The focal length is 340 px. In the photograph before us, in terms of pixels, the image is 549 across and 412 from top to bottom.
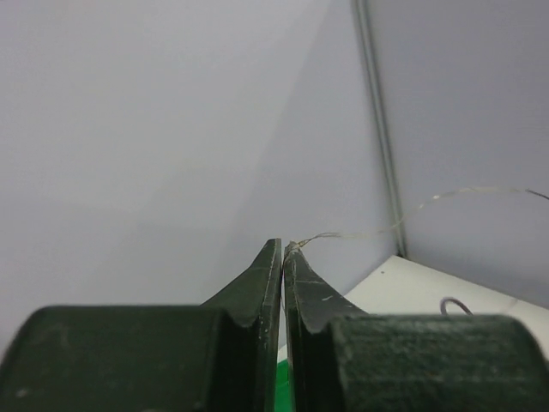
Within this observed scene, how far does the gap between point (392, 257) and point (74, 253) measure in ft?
3.18

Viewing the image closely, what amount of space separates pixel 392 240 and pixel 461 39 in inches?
26.10

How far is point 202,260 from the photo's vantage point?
77.8cm

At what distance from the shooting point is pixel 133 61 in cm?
62.0

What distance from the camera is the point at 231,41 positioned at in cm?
72.3

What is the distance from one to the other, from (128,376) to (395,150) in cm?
108.5

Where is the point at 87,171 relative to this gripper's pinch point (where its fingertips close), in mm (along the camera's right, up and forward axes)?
(-352, 84, 463)

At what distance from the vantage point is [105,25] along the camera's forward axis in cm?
58.3

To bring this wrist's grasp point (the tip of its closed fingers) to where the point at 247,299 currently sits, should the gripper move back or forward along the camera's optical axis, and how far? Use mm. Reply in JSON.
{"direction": "back", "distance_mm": 67}

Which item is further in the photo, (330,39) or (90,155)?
(330,39)

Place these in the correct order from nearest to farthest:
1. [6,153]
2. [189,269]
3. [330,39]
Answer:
[6,153] → [189,269] → [330,39]

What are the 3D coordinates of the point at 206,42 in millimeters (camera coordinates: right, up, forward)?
(-151, 341, 692)

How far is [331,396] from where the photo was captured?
0.104 feet

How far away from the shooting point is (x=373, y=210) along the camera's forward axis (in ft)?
3.59

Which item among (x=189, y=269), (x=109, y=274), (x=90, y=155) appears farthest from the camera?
(x=189, y=269)

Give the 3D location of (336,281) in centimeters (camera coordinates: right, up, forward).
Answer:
(18.1, -23.3, 104.9)

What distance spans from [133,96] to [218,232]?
1.110ft

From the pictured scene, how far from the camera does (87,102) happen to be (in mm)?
589

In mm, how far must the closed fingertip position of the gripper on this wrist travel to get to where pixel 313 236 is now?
822

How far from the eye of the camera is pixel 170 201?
71.2 centimetres

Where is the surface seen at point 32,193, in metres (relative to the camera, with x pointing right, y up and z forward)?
(-0.425, 0.022, 0.571)

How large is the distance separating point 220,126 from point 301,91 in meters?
0.24

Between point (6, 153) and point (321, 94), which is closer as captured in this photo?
point (6, 153)

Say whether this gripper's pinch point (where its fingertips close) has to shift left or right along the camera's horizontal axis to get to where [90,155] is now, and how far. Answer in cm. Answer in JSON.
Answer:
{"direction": "left", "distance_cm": 34.6}

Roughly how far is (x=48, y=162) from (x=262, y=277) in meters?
0.63

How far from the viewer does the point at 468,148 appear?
84.2cm

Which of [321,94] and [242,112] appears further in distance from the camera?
[321,94]
